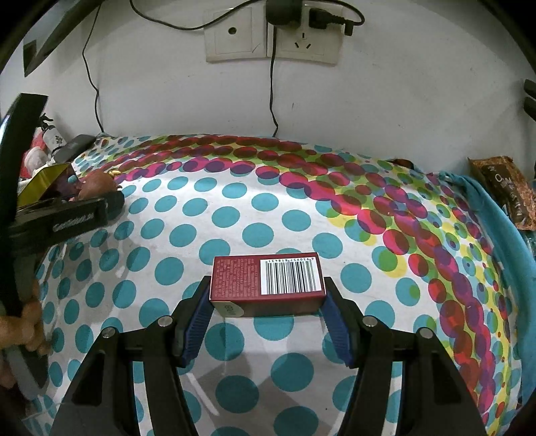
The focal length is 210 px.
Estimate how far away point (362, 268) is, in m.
0.142
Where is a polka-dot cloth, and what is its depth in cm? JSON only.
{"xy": [401, 242], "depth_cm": 15.6}
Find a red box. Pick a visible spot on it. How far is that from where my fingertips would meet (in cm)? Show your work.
Where the fingertips would meet: at (269, 284), depth ≈ 12.9 cm
Red box: at (265, 285), depth ≈ 10.5 cm
Ahead = object depth - fingertip depth = 10.5 - 12.9 = -2.4 cm
Right of the fingertips ≈ -0.3 cm
Down from the fingertips ≈ -0.7 cm
Straight-line distance = sqrt(ahead^2 + right^2 + down^2) = sqrt((-2.4)^2 + (-0.3)^2 + (-0.7)^2) = 2.5 cm
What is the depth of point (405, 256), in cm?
14.7
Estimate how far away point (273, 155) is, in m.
0.242
